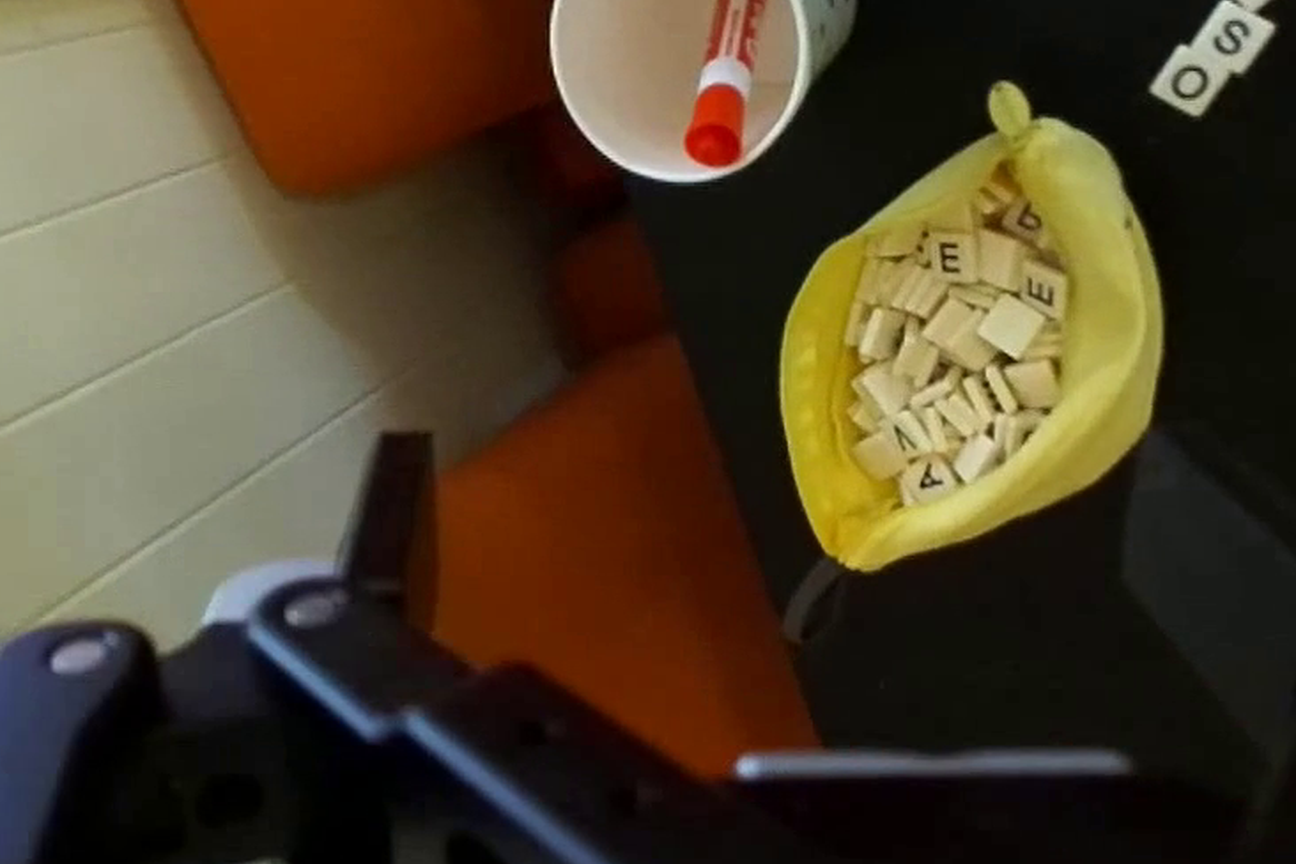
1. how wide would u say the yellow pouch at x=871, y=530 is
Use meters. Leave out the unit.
0.168
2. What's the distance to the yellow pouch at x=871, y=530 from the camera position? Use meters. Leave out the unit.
0.501
